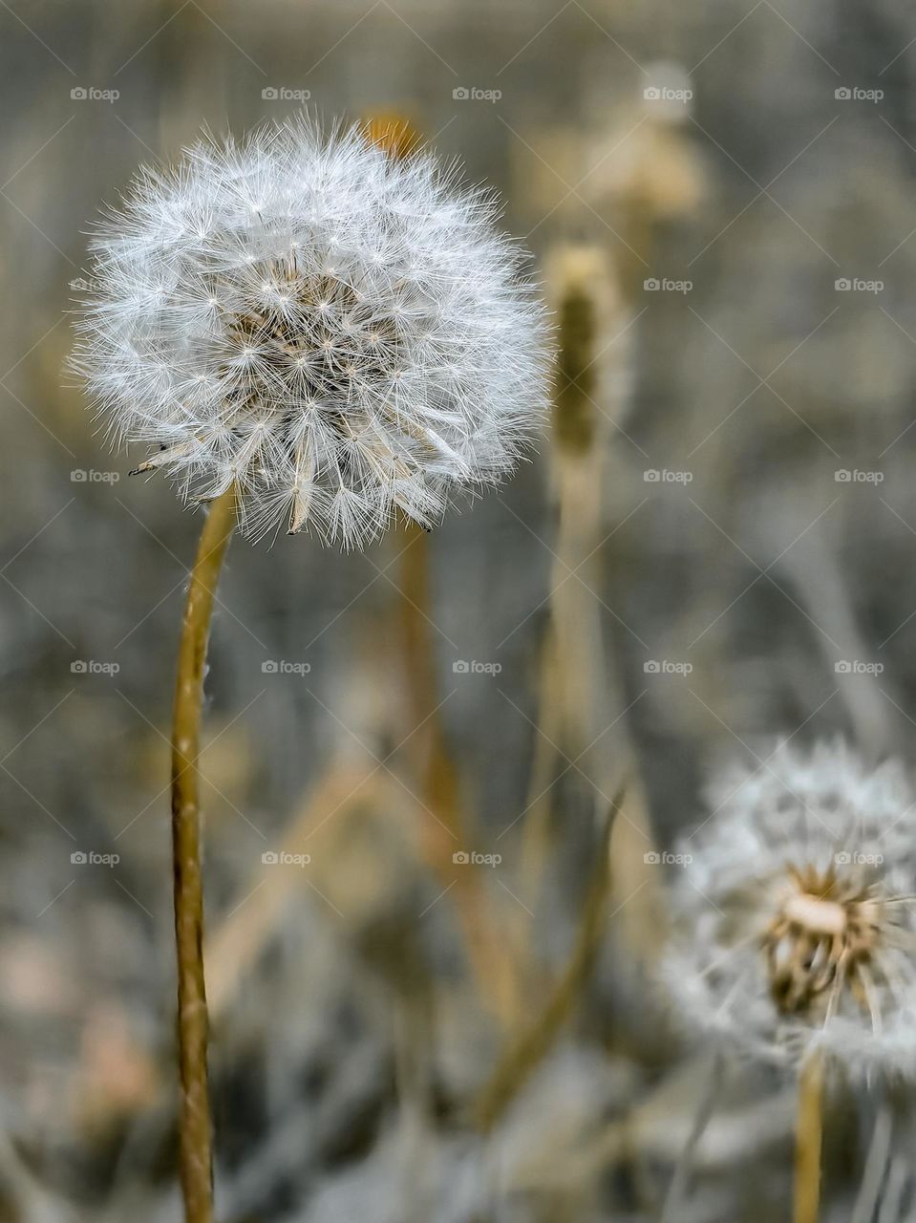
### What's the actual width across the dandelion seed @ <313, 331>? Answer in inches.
1.8 inches

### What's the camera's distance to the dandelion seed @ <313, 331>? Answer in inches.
4.4 inches

